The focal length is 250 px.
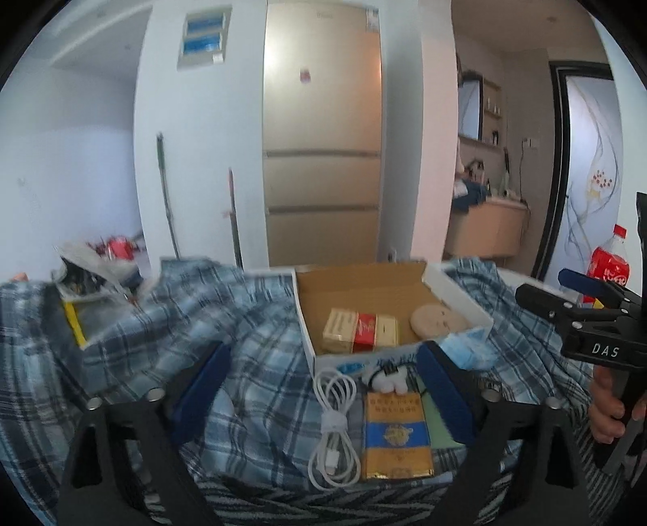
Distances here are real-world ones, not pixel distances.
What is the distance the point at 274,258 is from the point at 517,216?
1654 mm

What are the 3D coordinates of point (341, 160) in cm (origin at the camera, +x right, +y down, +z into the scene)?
(7.5, -48.1, 98.3)

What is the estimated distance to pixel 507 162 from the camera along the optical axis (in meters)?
1.549

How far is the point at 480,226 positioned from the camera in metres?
1.319

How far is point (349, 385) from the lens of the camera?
0.708 ft

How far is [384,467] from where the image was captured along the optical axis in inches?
5.43

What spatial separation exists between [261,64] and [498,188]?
2039 mm

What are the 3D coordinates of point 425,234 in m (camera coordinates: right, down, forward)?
(0.575, -0.216, 1.307)

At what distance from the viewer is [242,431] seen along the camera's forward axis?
6.47 inches

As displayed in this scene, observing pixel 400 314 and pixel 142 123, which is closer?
pixel 400 314

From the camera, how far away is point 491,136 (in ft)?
4.834

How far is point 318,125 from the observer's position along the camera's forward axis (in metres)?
0.903

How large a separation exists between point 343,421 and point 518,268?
2.188 meters

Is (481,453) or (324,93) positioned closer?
(481,453)

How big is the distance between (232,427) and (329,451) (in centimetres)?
8.0

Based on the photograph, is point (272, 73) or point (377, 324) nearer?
point (377, 324)

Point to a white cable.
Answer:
(334, 421)

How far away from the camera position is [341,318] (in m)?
0.299
